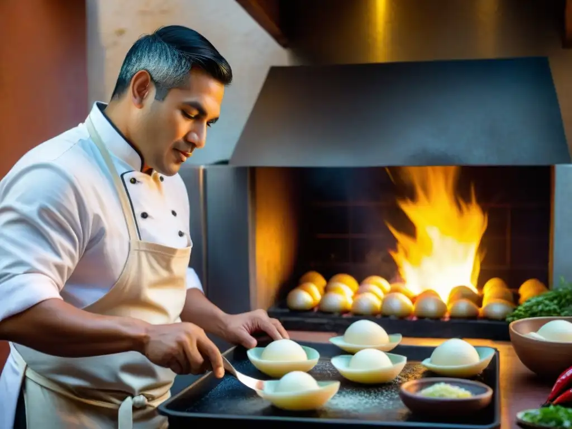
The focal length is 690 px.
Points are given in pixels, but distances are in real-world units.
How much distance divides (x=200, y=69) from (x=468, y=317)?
1.41m

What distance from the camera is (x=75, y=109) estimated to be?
9.73ft

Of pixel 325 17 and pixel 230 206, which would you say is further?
pixel 325 17

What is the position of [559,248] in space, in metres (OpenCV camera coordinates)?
(0.86, 0.11, 2.18)

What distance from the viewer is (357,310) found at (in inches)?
97.0

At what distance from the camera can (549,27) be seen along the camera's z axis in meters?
2.68

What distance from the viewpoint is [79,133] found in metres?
1.57

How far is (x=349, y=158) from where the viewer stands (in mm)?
2363

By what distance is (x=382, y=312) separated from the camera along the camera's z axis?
8.05 ft

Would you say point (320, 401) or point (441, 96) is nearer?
point (320, 401)

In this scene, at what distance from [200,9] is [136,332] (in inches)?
81.5

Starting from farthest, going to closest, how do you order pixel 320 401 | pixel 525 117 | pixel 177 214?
pixel 525 117 → pixel 177 214 → pixel 320 401

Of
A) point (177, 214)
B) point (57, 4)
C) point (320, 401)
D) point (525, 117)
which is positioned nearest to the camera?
point (320, 401)

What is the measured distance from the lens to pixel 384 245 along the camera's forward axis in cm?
301

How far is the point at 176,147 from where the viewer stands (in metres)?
1.50

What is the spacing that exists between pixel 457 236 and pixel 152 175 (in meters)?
1.55

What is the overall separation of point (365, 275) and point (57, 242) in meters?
1.89

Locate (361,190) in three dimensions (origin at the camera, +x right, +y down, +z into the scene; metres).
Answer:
(0.33, -0.10, 2.99)

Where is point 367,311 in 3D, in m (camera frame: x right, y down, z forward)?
(0.29, 0.35, 2.46)

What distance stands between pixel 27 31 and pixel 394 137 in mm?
1462

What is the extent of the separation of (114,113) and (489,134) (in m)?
1.30

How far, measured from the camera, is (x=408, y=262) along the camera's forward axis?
2865 mm

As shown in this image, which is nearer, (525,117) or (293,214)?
(525,117)
